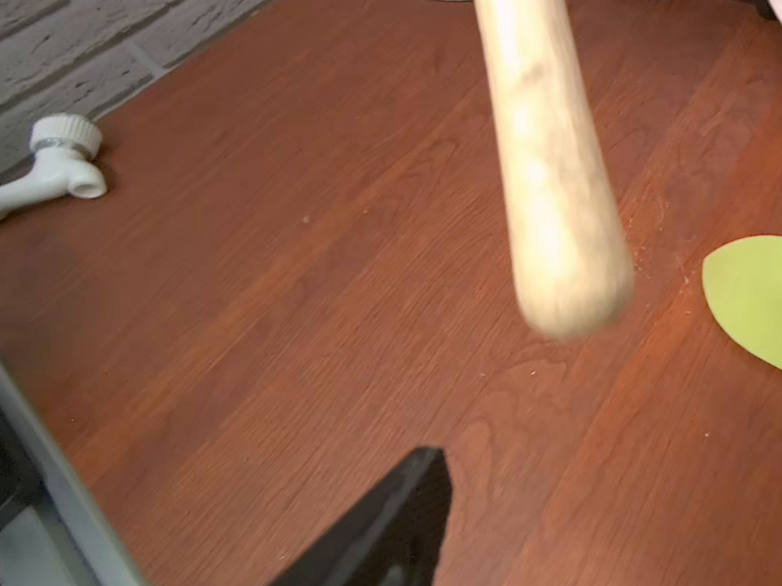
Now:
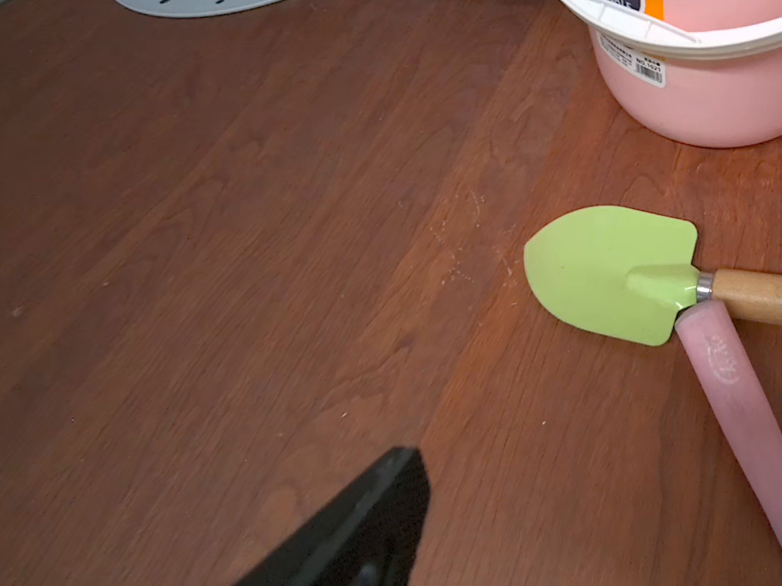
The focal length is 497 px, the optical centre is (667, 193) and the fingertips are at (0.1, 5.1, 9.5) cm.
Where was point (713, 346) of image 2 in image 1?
out of view
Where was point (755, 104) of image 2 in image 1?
out of view
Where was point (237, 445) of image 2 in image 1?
[448, 374]
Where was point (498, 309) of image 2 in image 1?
[673, 314]
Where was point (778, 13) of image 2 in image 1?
out of view
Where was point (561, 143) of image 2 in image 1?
[746, 165]
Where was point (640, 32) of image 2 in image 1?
out of view
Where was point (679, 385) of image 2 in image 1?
out of view
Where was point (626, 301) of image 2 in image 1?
out of view
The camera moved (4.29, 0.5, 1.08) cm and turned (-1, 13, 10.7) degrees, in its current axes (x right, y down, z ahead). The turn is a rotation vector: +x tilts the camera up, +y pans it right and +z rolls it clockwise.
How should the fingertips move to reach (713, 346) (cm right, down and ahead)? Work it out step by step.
Same point in image 1: out of view, so can't triangulate
Depth by eye ≈ 22.0 cm
Right of the camera ≈ 2.0 cm
Down from the camera ≈ 6.3 cm
From the fingertips = (right, down, depth) - fingertips = (2.0, 6.3, 22.0) - (0.1, 5.1, 9.5) = (1.9, 1.2, 12.5) cm
Is that point where the fingertips would close? no
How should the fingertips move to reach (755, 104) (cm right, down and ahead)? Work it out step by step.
Same point in image 1: out of view, so can't triangulate
Depth by eye ≈ 27.5 cm
Right of the camera ≈ 4.9 cm
Down from the camera ≈ -4.6 cm
From the fingertips = (right, down, depth) - fingertips = (4.9, -4.6, 27.5) - (0.1, 5.1, 9.5) = (4.8, -9.7, 18.0) cm
Is that point where the fingertips would close? no
